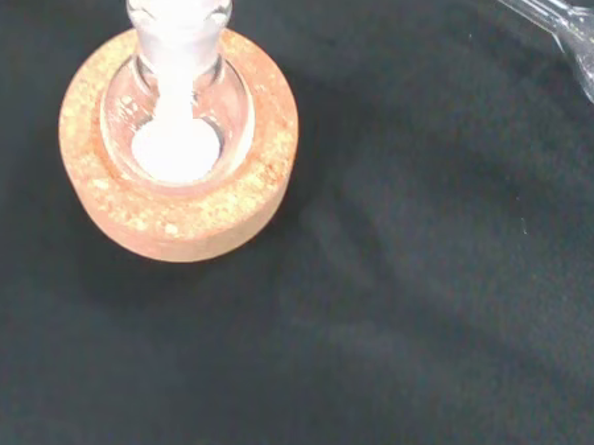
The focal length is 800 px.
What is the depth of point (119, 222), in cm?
25.2
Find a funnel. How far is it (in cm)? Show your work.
Pixel: (185, 124)
Edges: (71, 89), (291, 95)
Apparent size = sqrt((291 - 71)^2 + (95 - 89)^2) = 220 px
Actual size ≈ 7.2 cm
Depth = focal length * actual size / apparent size = 800 * 7.2 / 220 = 26.2 cm
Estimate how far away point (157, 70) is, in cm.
21.9
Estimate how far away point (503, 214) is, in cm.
28.4
